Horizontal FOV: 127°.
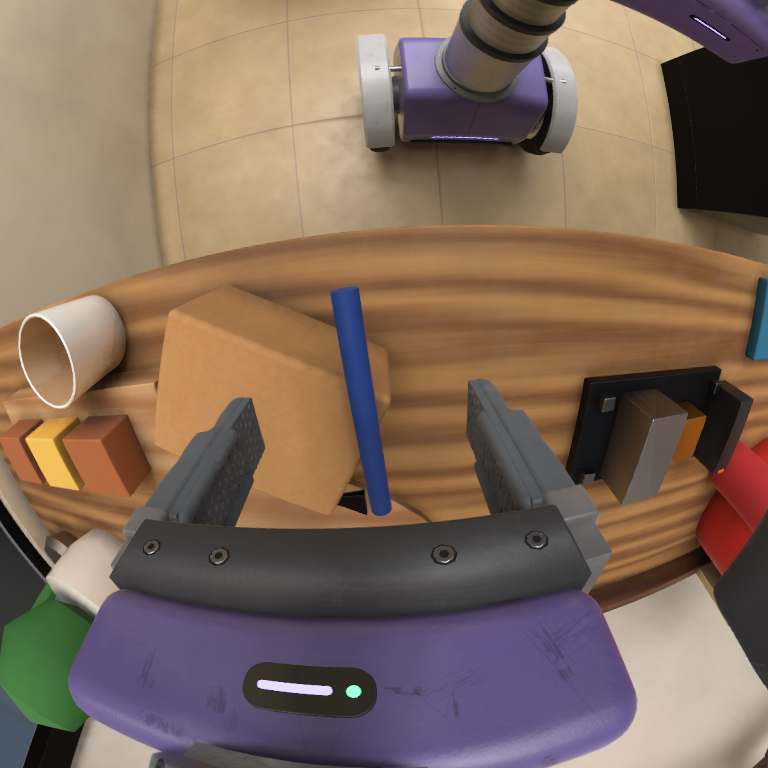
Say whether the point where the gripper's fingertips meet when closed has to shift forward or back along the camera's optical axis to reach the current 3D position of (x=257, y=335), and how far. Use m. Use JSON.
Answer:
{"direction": "forward", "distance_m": 0.062}

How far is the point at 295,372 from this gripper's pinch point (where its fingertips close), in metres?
0.075

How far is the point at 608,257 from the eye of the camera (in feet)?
0.885

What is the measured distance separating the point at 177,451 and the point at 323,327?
157 millimetres

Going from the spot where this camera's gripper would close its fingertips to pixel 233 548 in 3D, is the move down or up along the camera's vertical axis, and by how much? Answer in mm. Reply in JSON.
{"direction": "down", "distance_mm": 18}

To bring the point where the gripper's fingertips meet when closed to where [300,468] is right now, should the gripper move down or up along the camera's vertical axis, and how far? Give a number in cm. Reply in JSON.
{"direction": "down", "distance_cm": 4.7}

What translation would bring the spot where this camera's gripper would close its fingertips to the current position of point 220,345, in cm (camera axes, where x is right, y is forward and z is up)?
(-9.2, 4.8, 3.9)

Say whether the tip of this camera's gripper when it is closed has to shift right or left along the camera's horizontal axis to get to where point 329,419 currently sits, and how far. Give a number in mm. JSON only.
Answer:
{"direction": "left", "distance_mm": 25}

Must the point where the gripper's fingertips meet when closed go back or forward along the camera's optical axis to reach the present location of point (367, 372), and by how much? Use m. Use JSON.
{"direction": "forward", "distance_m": 0.043}

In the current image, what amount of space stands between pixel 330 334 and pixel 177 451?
0.512 feet

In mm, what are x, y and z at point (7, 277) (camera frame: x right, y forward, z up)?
(-809, 399, 229)

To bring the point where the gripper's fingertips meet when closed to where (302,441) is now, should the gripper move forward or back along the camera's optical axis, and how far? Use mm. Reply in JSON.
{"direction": "forward", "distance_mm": 79}

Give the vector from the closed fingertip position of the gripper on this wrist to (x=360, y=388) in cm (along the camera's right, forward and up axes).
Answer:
(-0.3, 4.5, 1.2)

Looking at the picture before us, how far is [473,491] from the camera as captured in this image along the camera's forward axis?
1.259ft

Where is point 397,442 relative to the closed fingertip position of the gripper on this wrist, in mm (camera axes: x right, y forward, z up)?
(24, 200, -46)

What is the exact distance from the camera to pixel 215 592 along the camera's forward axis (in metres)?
0.049

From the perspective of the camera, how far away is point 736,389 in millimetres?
283

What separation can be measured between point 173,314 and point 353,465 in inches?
6.32

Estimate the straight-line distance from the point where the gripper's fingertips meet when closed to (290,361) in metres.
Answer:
0.078

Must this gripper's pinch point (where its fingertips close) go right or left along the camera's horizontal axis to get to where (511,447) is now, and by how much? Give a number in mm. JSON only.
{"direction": "right", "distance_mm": 49}
